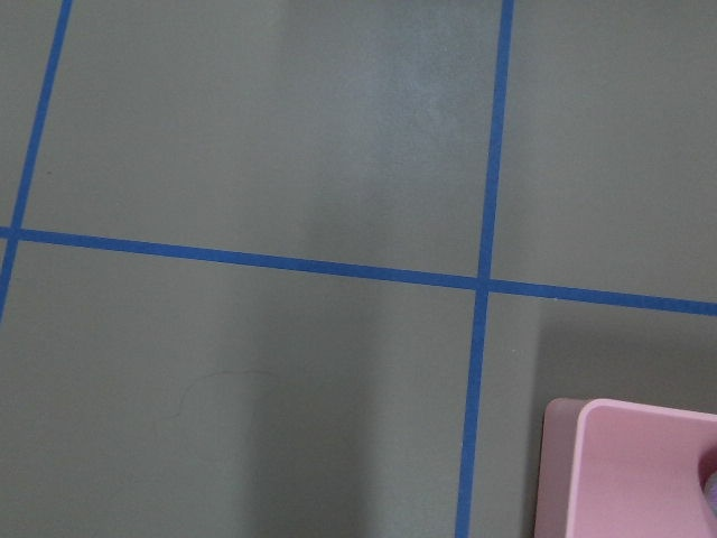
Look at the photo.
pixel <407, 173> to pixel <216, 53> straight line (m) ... 0.202
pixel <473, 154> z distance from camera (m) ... 0.429
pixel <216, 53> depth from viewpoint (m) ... 0.460
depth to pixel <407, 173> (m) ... 0.431
